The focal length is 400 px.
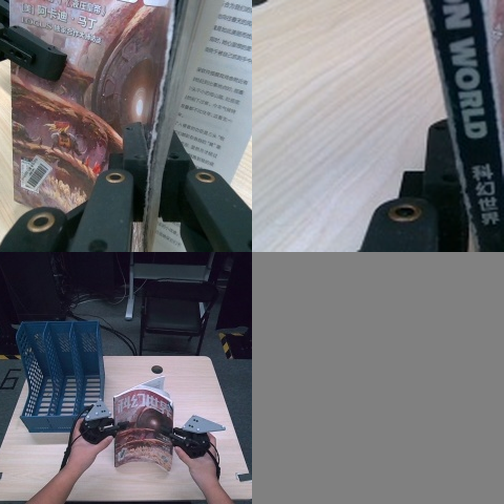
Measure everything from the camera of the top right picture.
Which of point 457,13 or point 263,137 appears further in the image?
point 263,137

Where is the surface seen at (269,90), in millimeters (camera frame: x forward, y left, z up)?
(344, 85, 28)

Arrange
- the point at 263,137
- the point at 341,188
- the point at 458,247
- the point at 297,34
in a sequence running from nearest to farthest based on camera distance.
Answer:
the point at 458,247, the point at 341,188, the point at 263,137, the point at 297,34

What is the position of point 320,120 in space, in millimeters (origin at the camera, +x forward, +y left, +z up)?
(320, 42, 4)

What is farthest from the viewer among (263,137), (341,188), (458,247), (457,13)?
(263,137)

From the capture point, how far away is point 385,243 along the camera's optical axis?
66 mm

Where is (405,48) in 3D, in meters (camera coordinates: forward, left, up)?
(0.380, -0.027, 0.073)

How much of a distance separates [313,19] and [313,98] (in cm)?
11.4

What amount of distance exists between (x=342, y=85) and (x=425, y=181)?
270mm

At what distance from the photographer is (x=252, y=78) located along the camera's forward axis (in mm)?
356

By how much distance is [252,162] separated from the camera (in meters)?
0.295

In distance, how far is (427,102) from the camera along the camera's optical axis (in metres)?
0.330

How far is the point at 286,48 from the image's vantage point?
1.254ft

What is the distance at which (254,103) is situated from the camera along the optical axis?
1.097 feet

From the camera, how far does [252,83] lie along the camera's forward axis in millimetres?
351

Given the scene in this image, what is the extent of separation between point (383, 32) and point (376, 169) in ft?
0.543

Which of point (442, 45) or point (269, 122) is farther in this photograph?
point (269, 122)

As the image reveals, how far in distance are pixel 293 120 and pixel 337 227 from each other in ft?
0.328

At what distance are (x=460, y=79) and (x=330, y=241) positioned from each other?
0.217 metres

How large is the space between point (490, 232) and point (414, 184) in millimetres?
28

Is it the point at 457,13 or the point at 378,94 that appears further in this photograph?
the point at 378,94

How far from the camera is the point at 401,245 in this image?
0.065 meters

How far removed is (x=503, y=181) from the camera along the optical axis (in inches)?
2.35
